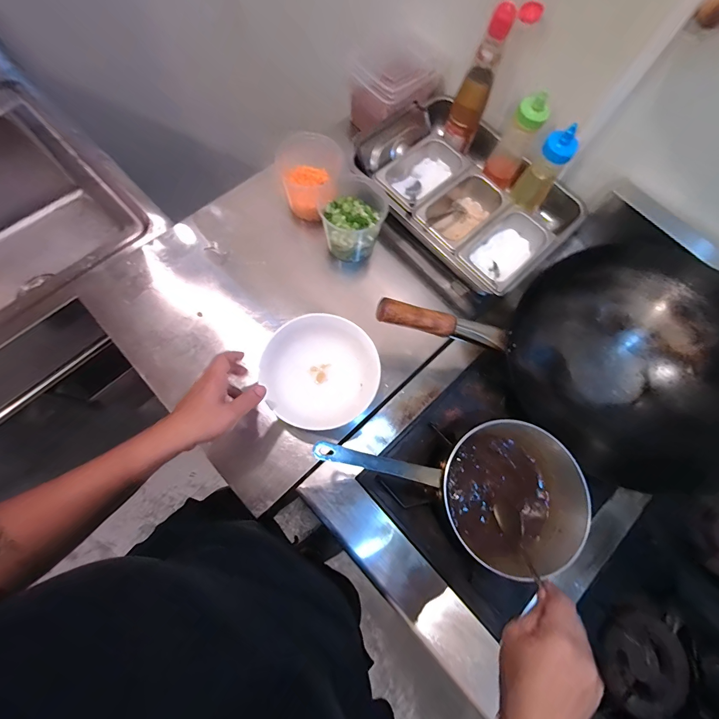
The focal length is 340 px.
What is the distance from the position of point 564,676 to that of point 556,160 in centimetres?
65.8

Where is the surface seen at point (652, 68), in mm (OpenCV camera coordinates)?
(406, -403, 474)

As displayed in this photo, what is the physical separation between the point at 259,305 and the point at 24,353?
43.2 cm

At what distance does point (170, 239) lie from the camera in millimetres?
634

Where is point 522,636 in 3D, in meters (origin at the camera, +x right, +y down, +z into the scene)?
(0.153, 0.261, 0.323)

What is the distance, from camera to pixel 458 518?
0.494m

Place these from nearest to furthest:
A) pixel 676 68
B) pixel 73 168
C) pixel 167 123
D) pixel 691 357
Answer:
1. pixel 676 68
2. pixel 691 357
3. pixel 73 168
4. pixel 167 123

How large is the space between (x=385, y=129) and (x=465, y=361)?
17.78 inches

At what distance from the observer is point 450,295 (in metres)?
0.646

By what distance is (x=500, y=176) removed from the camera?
658 millimetres

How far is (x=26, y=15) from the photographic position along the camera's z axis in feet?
2.289

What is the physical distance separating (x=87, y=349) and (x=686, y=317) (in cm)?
120.3

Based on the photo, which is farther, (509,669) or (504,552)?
(504,552)

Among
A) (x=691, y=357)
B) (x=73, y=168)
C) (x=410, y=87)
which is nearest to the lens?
(x=691, y=357)

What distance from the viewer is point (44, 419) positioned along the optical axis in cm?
123.6

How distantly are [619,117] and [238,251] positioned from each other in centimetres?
67.1

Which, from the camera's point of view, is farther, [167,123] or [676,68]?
[167,123]

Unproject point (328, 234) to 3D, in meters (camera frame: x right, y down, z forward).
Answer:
(-0.053, -0.217, 0.594)

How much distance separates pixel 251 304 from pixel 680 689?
0.874 m

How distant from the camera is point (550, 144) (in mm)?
539

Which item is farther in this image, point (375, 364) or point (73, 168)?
point (73, 168)

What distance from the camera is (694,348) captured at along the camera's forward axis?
0.554 m

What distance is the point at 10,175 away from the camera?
0.862 meters
